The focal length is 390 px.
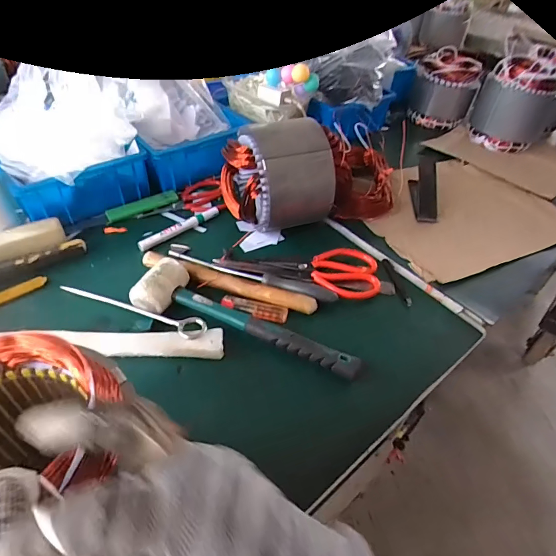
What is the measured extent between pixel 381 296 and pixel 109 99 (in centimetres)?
49.6

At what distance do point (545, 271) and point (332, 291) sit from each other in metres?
1.10

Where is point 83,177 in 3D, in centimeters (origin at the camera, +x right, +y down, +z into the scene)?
(-28.8, -14.9, 57.6)

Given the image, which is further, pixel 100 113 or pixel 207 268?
pixel 100 113

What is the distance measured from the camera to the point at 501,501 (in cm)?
106.3

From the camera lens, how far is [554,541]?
1012mm

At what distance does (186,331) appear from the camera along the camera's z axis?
0.45 meters

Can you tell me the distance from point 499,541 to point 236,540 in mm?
1209

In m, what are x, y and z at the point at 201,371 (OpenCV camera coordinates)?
(-0.088, 0.107, 0.447)

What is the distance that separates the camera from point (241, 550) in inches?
6.11

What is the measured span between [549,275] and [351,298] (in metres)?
1.10

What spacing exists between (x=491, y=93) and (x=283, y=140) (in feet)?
1.89

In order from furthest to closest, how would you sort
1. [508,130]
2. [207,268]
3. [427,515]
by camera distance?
[427,515] → [508,130] → [207,268]

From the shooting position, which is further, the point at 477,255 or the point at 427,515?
the point at 427,515

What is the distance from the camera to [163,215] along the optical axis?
647 millimetres

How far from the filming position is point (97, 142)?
0.59 metres

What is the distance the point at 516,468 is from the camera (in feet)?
3.49

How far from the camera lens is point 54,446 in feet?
0.57

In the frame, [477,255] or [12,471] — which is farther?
[477,255]

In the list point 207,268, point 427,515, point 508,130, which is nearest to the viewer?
point 207,268

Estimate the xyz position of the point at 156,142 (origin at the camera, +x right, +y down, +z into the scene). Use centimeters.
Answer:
(-22.1, -24.6, 70.7)

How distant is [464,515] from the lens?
3.455 feet

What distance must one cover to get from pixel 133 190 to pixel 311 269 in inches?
13.02
